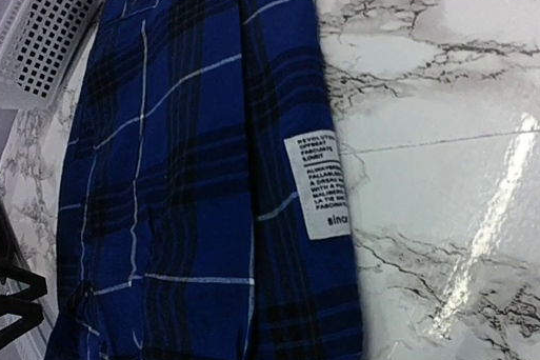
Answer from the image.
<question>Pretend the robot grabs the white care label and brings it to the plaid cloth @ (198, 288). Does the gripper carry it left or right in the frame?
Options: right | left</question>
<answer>left</answer>
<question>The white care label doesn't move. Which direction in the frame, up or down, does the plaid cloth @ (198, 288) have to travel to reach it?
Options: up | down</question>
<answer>up</answer>
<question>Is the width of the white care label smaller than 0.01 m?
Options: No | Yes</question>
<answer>No</answer>
